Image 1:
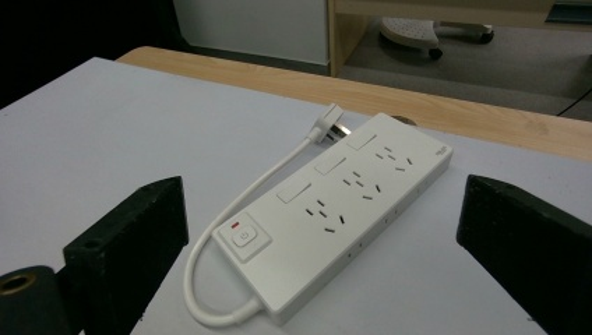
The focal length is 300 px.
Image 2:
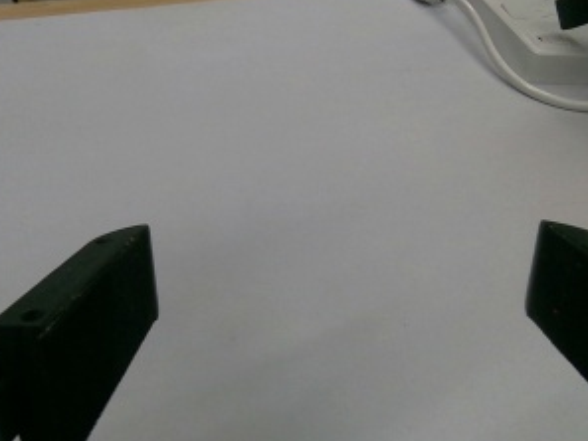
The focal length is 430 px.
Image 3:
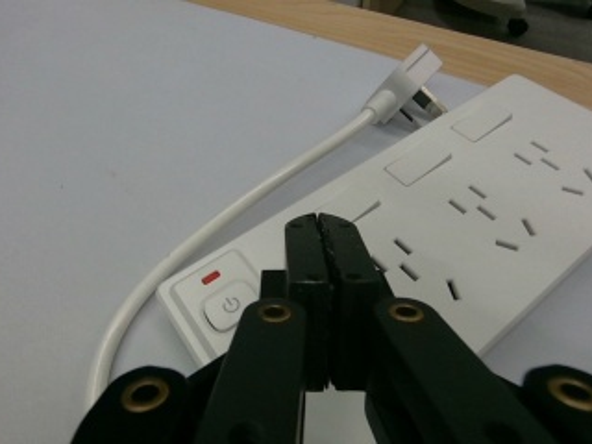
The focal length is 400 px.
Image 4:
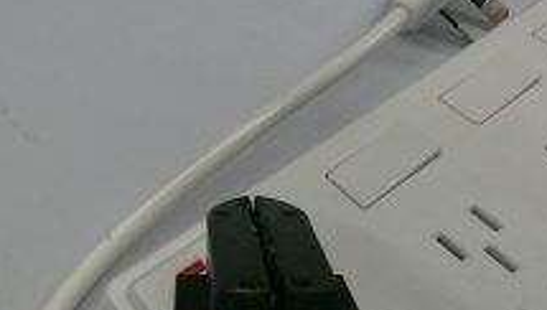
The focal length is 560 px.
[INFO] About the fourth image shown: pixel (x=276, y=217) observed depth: 0.095 m
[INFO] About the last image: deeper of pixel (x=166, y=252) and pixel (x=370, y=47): pixel (x=370, y=47)
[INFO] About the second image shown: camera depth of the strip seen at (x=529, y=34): 0.340 m
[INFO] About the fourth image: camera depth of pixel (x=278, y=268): 0.080 m
